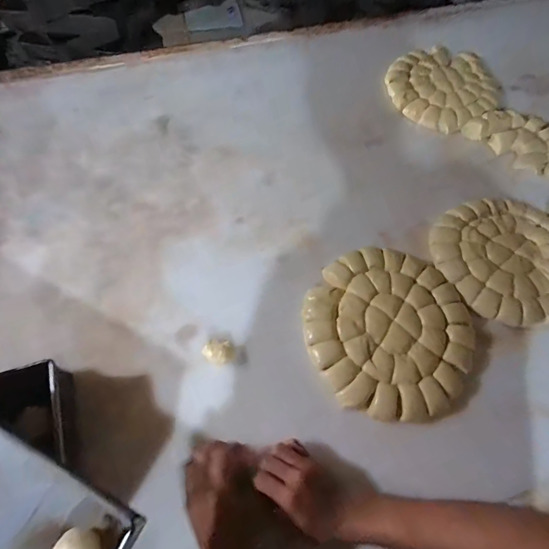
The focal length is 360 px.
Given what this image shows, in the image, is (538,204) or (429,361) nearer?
(429,361)

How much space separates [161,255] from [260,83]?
53.5 cm

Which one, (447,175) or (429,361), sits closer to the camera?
(429,361)

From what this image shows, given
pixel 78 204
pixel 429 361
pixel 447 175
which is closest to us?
pixel 429 361

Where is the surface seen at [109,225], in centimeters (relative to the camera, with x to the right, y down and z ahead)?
(-30.7, -9.2, 66.7)

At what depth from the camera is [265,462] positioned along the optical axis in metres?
0.47

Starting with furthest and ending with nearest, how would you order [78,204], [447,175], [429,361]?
[447,175] → [78,204] → [429,361]

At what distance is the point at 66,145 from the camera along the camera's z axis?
29.14 inches

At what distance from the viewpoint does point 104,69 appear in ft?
2.98

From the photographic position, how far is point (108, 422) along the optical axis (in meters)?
0.47

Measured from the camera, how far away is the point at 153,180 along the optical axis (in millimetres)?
728

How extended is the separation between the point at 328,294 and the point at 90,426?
394mm

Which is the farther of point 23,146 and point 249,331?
point 23,146

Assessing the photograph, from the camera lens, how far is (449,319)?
1.946 ft

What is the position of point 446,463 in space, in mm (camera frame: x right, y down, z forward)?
(236, 259, 490)

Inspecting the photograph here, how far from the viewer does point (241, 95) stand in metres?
0.87

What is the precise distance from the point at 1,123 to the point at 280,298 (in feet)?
2.42

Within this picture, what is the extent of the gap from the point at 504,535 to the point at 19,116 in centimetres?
111.2

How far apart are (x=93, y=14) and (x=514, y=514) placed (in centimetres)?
179.9

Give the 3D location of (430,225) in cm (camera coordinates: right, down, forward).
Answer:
(31.0, -9.8, 70.9)

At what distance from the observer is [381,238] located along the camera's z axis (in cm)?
68.4

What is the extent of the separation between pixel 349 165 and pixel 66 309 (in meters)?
0.62

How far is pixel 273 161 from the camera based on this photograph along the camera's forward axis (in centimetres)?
75.1
